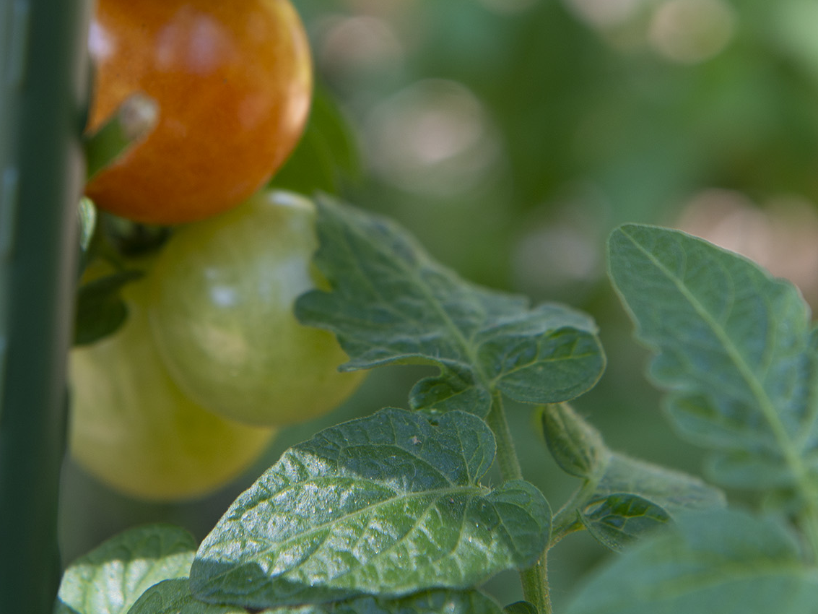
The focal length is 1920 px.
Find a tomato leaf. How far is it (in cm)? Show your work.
Pixel: (372, 516)
Endpoints: (198, 552), (534, 487)
Apparent span = sqrt((534 - 198)**2 + (552 - 487)**2) = 342 px
Real span ~ 3.7 cm
Distance = focal length * real span / apparent span = 1920 * 3.7 / 342 = 20.8 cm
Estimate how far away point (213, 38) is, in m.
0.252
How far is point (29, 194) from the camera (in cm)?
17.0
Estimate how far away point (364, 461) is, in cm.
21.2
